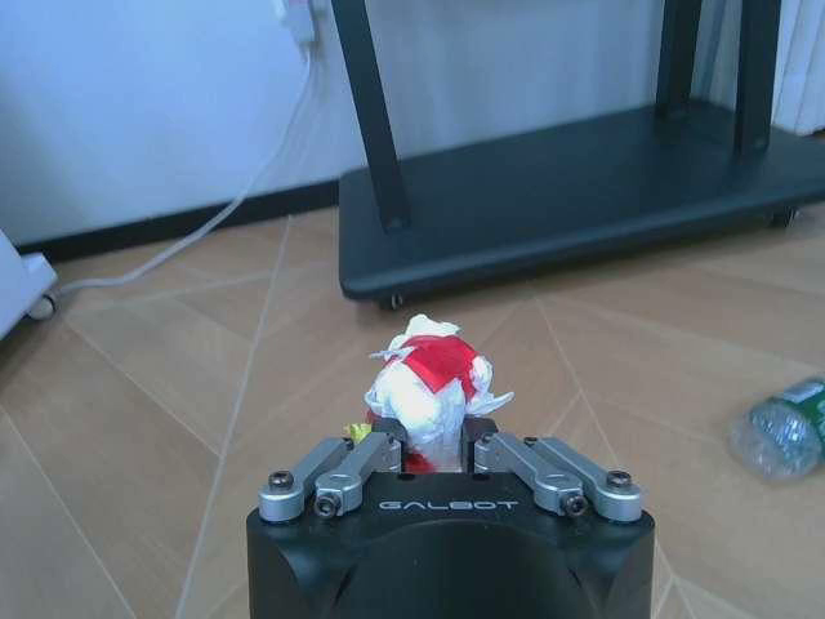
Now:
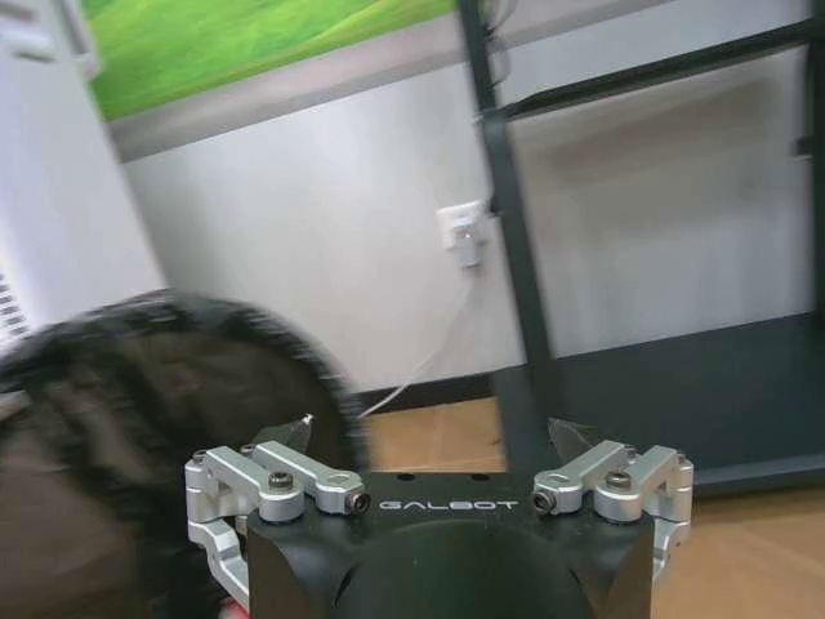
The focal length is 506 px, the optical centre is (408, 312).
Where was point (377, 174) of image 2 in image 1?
out of view
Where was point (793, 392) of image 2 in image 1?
[627, 171]
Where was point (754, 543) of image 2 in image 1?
[573, 308]
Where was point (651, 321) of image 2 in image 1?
[507, 115]
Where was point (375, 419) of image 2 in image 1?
[213, 236]
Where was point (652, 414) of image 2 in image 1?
[494, 198]
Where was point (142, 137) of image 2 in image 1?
out of view
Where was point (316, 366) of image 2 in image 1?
moved
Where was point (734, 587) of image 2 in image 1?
[549, 345]
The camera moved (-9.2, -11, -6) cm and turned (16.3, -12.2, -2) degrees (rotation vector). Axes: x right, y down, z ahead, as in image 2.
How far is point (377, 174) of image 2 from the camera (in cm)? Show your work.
In image 1: out of view, so can't triangulate
Estimated depth ~ 102.0 cm
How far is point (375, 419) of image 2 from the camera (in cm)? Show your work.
In image 1: (213, 236)
Lens distortion: small
Without the rotation = (213, 236) rotated by (-16.3, 12.2, 2) degrees = (330, 377)
Disparity in x = 330 - 375 = -45 px
Pixels from centre = 330 - 408 = -78 px
Depth = (focal length * move right - pixels from centre * move ahead) / disparity = (506 * (-9.2) - (-78) * (-6)) / (-45) = (-4655.2 - 468) / (-45) = -5123.2 / (-45) = 113.8 cm
